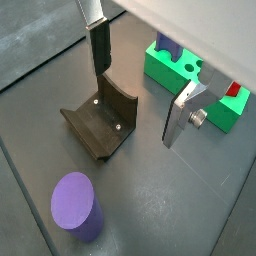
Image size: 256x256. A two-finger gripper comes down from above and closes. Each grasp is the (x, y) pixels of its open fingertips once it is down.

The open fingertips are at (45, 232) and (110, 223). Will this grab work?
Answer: Yes

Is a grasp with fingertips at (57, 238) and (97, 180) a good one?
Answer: Yes

